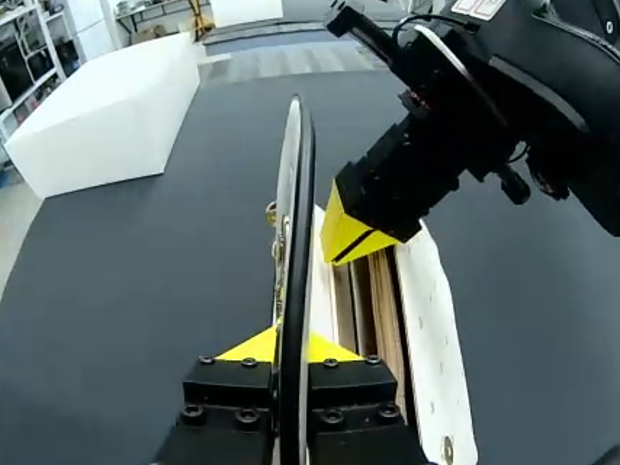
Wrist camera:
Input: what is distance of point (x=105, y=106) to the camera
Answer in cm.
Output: The camera sees point (x=105, y=106) at a depth of 34.8 centimeters.
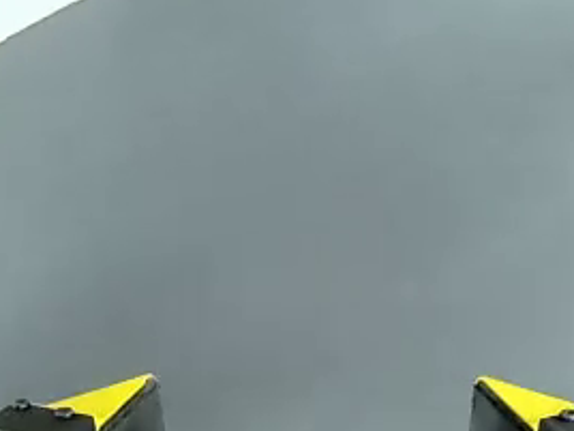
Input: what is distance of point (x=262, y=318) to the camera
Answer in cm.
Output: The camera sees point (x=262, y=318) at a depth of 31.5 centimeters.
